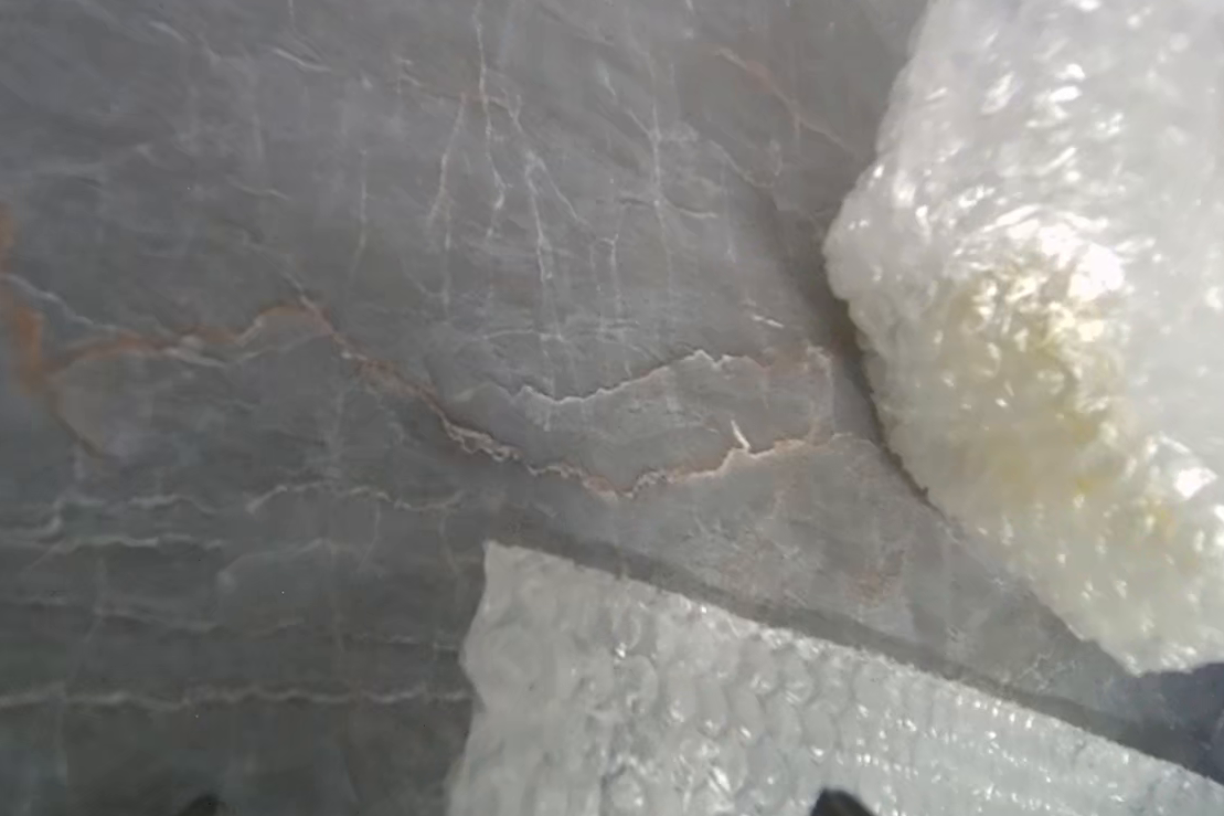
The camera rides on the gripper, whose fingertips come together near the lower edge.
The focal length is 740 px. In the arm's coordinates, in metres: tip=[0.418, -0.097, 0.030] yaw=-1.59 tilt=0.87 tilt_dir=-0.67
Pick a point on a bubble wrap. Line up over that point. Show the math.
Bubble wrap: pixel (1117, 342)
Spot straight below the gripper: (436, 769)
Offset right in the image ≈ 0.102 m
Offset up in the image ≈ 0.064 m
Image right, in the arm's axes = (cos(yaw), sin(yaw)) = (cos(-1.59), sin(-1.59)) = (-0.019, -1.000)
Image up, in the arm's axes = (-sin(yaw), cos(yaw)) = (1.000, -0.019)
Move = offset right × image right + offset up × image up = 0.102 × (-0.019, -1.000) + 0.064 × (1.000, -0.019) = (0.062, -0.103) m
Target = tip + move = (0.418, -0.097) + (0.062, -0.103) = (0.480, -0.200) m
Length of the move = √(0.062² + (-0.103)²) = 0.120 m
Lined up before the move (within 0.02 m)? 0.120 ≥ 0.02, so no
